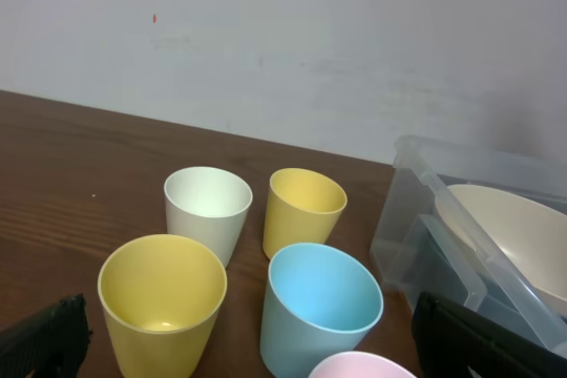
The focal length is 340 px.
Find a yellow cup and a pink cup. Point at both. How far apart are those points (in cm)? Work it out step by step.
Yellow cup: at (306, 197), depth ≈ 36.5 cm
Pink cup: at (363, 361), depth ≈ 18.5 cm
Difference in the image plane ≈ 8.6 cm
Depth difference = 36.5 - 18.5 = 18.0 cm
Distance = √(difference in the image plane² + depth difference²) = √(8.6² + 18.0²) = 19.9 cm
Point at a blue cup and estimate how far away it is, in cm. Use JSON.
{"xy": [323, 299], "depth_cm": 27.0}
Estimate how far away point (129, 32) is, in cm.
55.6
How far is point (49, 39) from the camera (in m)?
0.575
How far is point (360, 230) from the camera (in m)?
0.436
